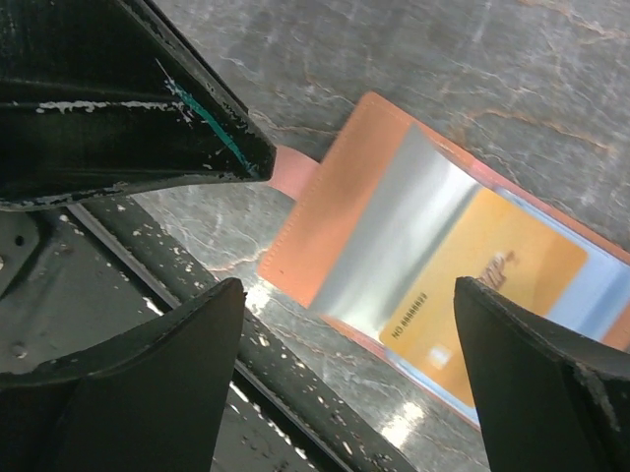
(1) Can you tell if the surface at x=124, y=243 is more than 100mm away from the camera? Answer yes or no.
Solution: Yes.
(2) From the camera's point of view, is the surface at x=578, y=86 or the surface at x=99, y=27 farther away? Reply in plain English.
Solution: The more distant is the surface at x=578, y=86.
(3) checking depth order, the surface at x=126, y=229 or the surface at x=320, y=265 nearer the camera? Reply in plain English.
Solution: That would be the surface at x=320, y=265.
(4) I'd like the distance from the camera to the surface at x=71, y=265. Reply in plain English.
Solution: That's 257mm.
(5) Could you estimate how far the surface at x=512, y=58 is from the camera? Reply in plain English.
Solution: Approximately 190mm.
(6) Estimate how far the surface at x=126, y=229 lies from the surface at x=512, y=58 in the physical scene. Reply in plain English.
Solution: They're about 228mm apart.
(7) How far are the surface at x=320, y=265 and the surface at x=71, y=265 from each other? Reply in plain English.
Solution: Approximately 149mm.
